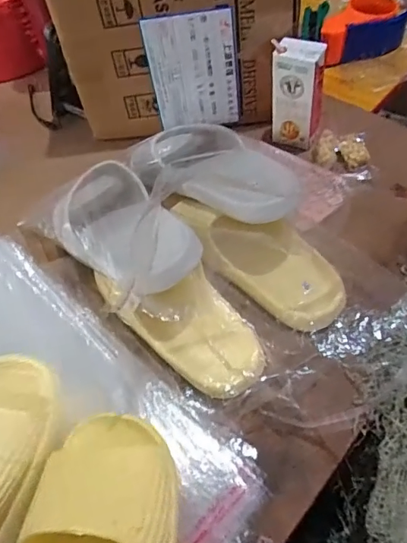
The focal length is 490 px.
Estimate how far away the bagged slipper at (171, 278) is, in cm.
48.6
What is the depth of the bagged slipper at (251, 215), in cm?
52.9
